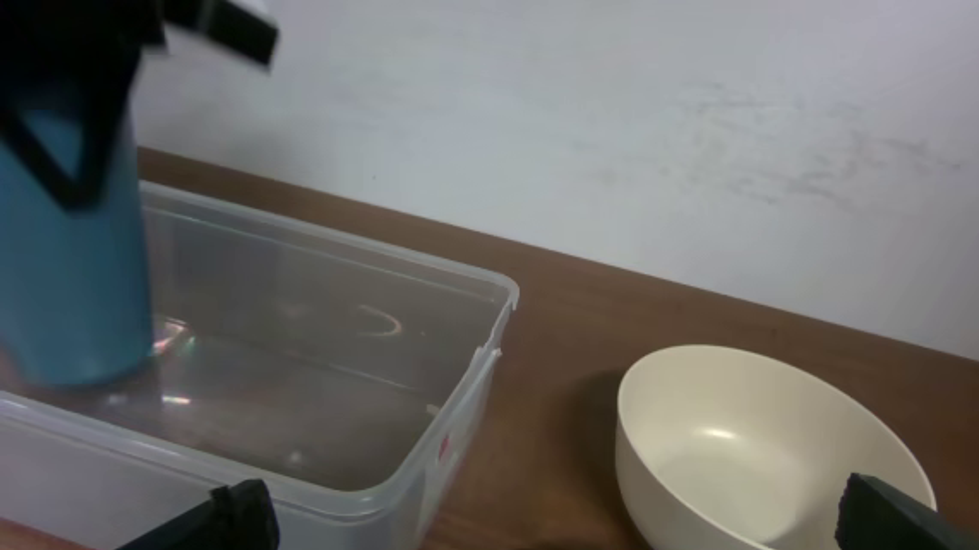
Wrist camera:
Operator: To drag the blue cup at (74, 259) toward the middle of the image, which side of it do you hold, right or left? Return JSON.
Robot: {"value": "right"}
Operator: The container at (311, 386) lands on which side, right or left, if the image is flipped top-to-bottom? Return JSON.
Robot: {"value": "left"}
